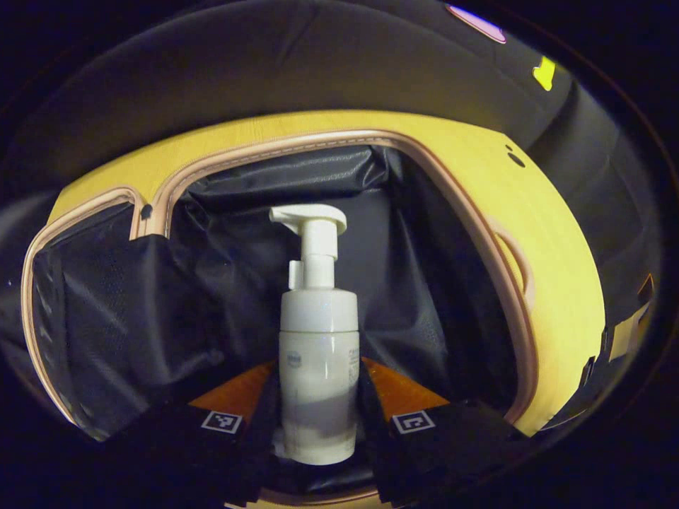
the spot at pixel (436, 398) depth (from camera)	7.9 centimetres
depth at the spot at pixel (396, 203)	21.0 centimetres
depth order the spot at pixel (340, 139) vs the spot at pixel (472, 116) - farther	the spot at pixel (472, 116)
the spot at pixel (361, 379) z-depth	11.0 centimetres
estimated depth of the spot at pixel (230, 209)	18.1 centimetres
